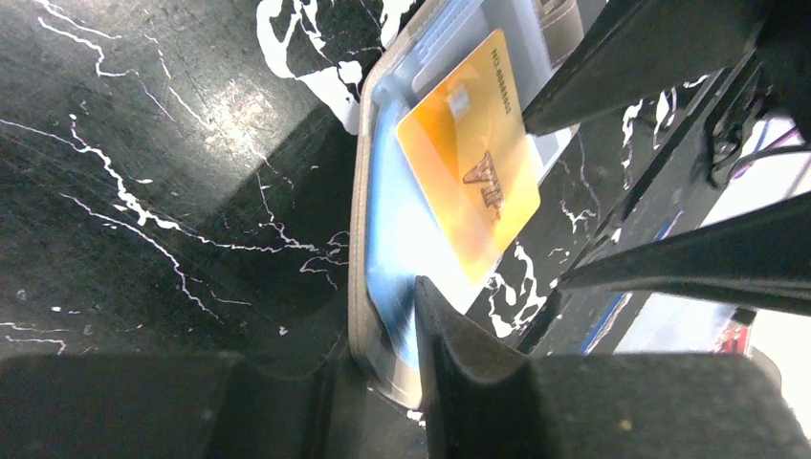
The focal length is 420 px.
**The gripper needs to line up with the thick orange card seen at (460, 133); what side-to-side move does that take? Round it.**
From here, 2 centimeters to the right.

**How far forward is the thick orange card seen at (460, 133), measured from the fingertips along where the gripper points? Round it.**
Still 3 centimeters.

